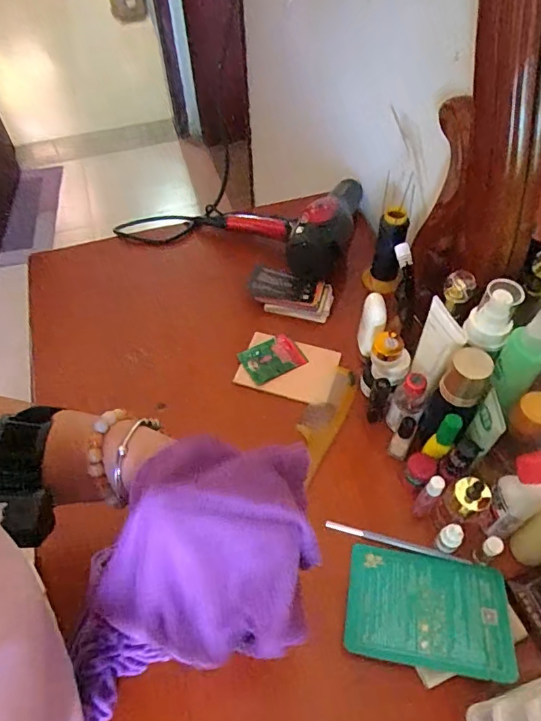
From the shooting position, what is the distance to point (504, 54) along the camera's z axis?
1.412ft

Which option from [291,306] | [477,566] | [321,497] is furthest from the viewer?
[291,306]

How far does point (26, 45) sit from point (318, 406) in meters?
2.356

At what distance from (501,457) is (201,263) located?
0.545 m

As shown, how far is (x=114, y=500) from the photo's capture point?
1.140 feet

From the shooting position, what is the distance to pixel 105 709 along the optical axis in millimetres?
419

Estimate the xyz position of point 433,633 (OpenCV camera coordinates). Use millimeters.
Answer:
(146, 245, 442)

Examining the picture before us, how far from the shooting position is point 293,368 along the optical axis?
639 mm

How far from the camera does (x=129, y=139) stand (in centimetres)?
225.8

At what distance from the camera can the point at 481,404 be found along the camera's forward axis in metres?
0.484

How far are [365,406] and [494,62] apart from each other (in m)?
0.375

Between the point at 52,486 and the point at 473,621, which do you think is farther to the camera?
the point at 473,621

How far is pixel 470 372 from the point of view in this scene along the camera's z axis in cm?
46.7

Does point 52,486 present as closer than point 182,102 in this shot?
Yes

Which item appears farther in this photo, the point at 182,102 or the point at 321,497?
the point at 182,102

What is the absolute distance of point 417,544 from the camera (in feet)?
1.649

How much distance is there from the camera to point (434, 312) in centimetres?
51.1

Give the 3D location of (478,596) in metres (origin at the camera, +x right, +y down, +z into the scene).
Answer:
(0.195, 0.222, 0.464)

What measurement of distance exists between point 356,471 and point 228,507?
333 mm

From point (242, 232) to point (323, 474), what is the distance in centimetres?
41.4

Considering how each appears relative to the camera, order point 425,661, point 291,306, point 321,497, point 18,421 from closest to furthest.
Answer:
point 18,421, point 425,661, point 321,497, point 291,306

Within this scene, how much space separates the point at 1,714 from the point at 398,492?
0.419 metres

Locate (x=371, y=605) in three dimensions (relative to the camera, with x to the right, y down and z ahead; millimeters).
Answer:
(96, 234, 471)
